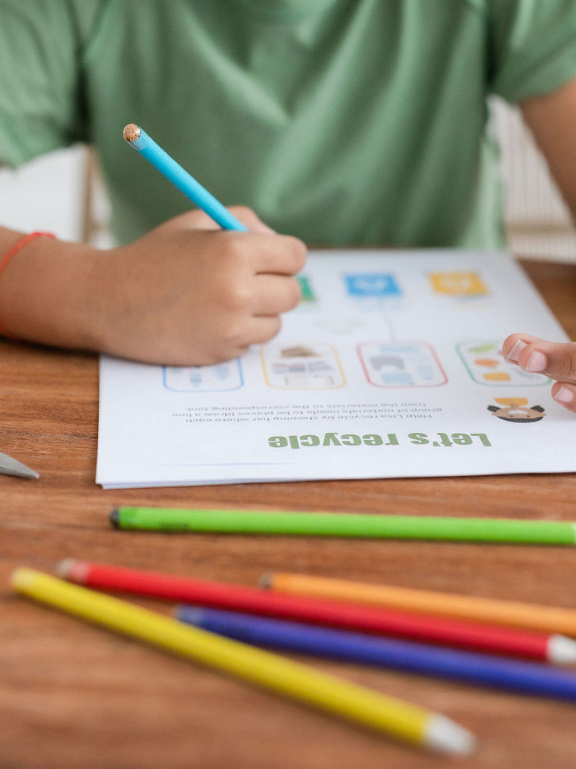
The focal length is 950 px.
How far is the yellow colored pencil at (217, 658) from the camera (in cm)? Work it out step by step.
Opposite edges: (14, 573), (473, 748)
Physical size parallel to the image plane ≈ 15.1 cm
Apparent size = √((473 - 14)² + (748 - 573)²) = 491 px
Depth = focal length · physical size / apparent size = 950 · 15.1 / 491 = 29.2 cm
